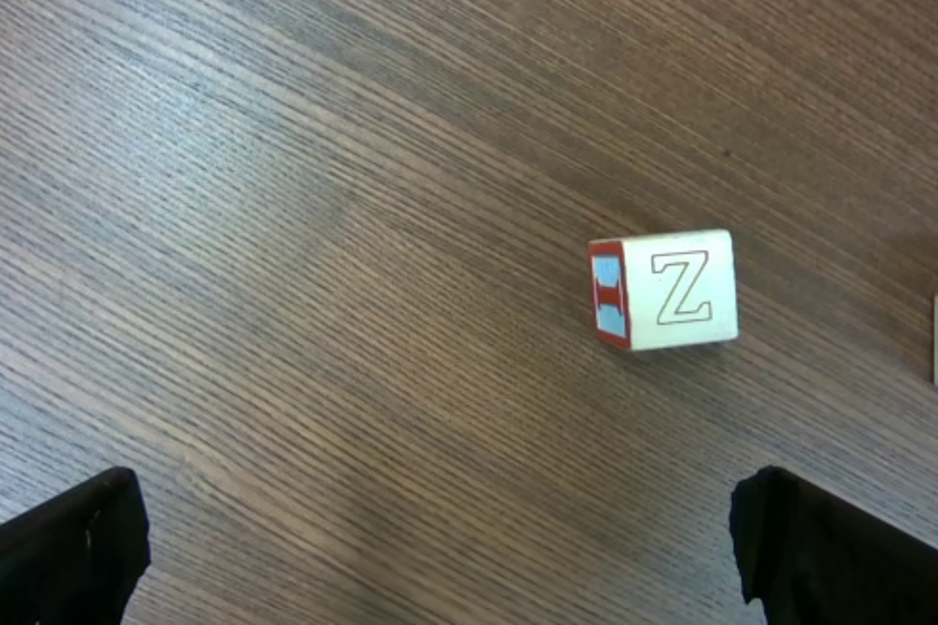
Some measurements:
Tell me the width of the pale cube near (x=663, y=274) in the real world.
a: 3.7 cm
b: 12.5 cm
c: 23.0 cm
d: 6.8 cm
a
Guess how far the pale cube near (x=663, y=274) is from the lens.
a: 11.1 cm
b: 7.6 cm
c: 16.3 cm
c
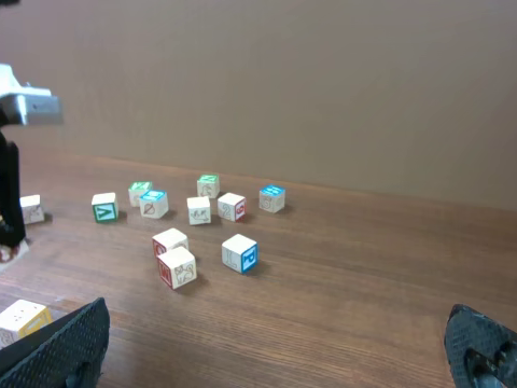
Tell me the width of the blue-faced cube near (x=239, y=247) in the real world.
a: 2.1 cm
b: 4.5 cm
b
Guess how far the pale cube near (x=24, y=318) is from the lens.
a: 49.0 cm
b: 29.1 cm
c: 82.6 cm
d: 139.1 cm
b
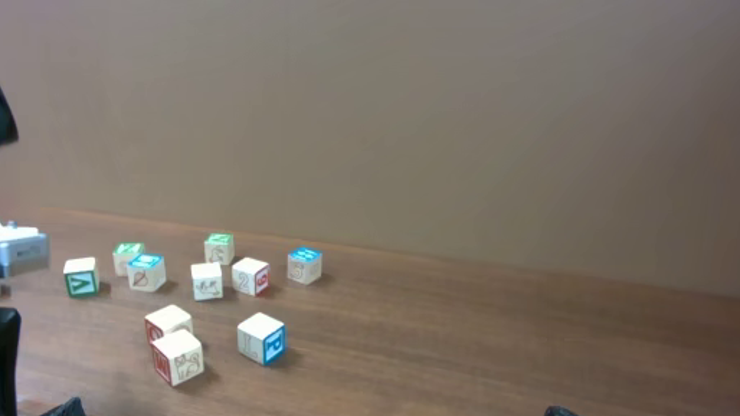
Guess how far the pale cube near (x=177, y=347) is from the lens.
a: 17.6 cm
b: 37.2 cm
b
